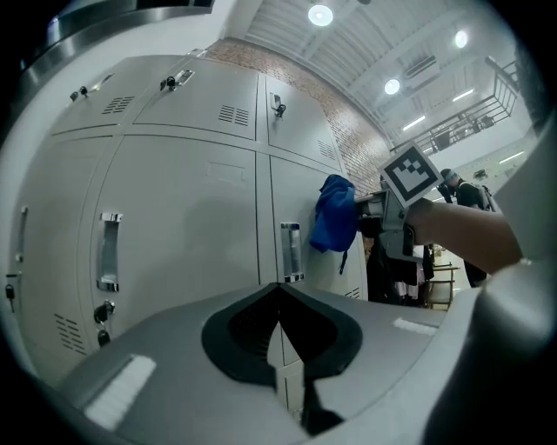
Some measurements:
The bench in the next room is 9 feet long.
The point at <335, 212> is how far from the camera in m? Answer in JSON.
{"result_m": 0.206}
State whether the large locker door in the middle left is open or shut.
The large locker door is shut.
Along the viewing direction, how far away is the surface at <389, 134> in m? Answer in JSON.
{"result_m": 3.509}
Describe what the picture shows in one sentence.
A wide-angle view shows a bank of light grey metal lockers with silver handles and keys, with a blue item held up by a gripper device bearing a black and white square marker on the right.
Distance from camera to the surface at <291, 147>: does it exceed 0.7 m? Answer in JSON.
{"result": false}
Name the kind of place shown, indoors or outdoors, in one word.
Indoors
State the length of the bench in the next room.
The bench in the next room is 9 feet long.
